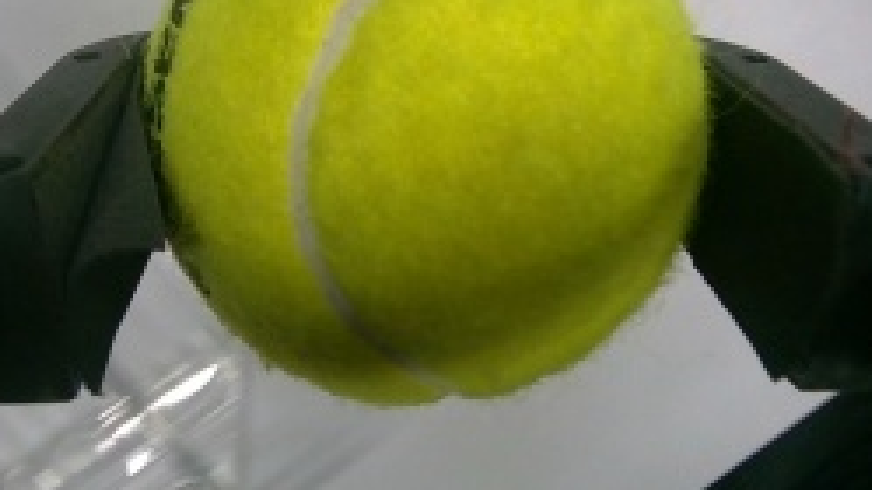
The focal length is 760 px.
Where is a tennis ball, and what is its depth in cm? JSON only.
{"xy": [425, 106], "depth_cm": 7.6}
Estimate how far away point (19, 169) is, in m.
0.07
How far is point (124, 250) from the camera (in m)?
0.09
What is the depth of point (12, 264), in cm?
7.4
